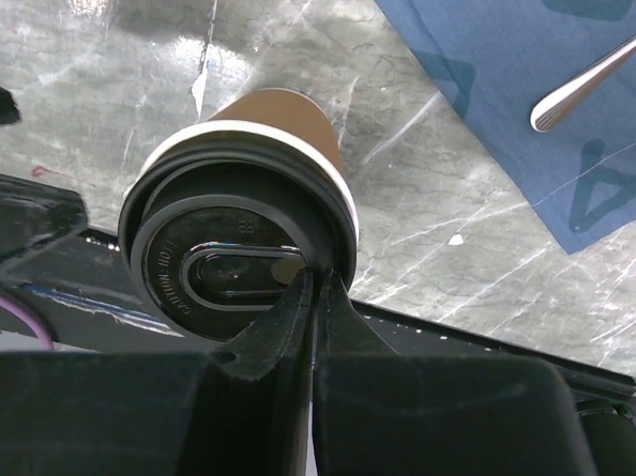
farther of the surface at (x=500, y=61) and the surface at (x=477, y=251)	surface at (x=477, y=251)
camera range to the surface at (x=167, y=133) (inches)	10
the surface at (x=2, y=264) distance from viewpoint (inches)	5
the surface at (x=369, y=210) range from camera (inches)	10
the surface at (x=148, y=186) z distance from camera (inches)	6
